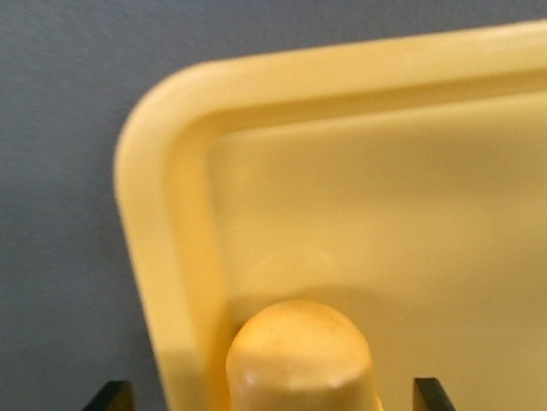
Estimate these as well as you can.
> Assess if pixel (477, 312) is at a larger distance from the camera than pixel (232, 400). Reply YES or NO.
YES.
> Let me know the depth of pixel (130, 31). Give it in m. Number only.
0.173
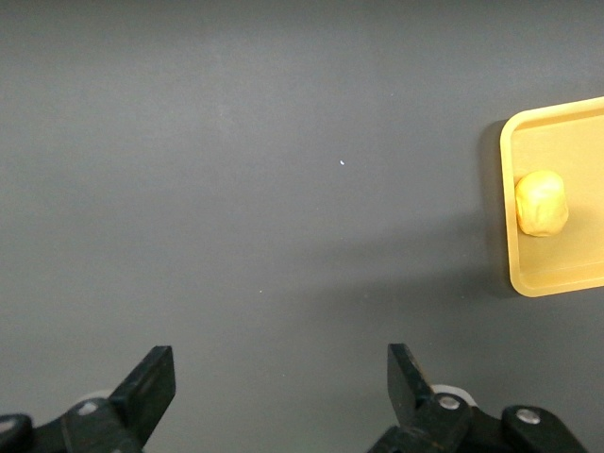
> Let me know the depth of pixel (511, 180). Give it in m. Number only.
0.491
